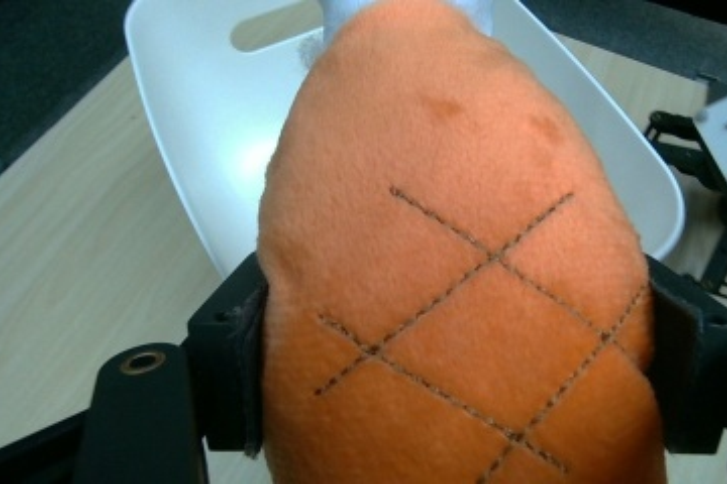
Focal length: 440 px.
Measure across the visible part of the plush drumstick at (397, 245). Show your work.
Real size ~ 6.3 cm
Endpoints: (259, 250), (636, 238)
Apparent size = sqrt((636 - 259)**2 + (250 - 238)**2) = 377 px
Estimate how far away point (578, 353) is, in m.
0.07
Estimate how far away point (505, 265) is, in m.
0.07
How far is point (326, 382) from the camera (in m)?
0.06
